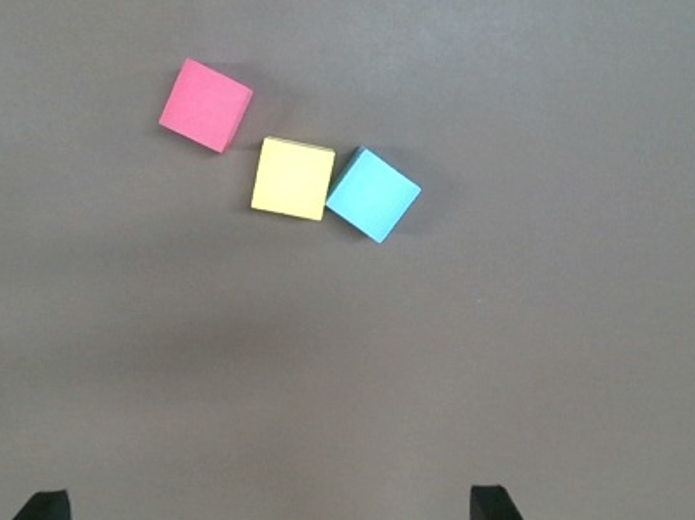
<question>What's the z-distance of the surface at 145,370 from the camera?
a. 106.1 centimetres b. 168.2 centimetres c. 66.9 centimetres</question>
<answer>c</answer>
<question>Where along the depth axis is the surface at 278,166, counting from the camera?
a. 57.4 centimetres b. 104.6 centimetres</question>
<answer>a</answer>
<question>What's the spatial distance between the surface at 278,166 and the surface at 266,423?
a. 27.1 centimetres b. 19.0 centimetres c. 38.7 centimetres</question>
<answer>a</answer>
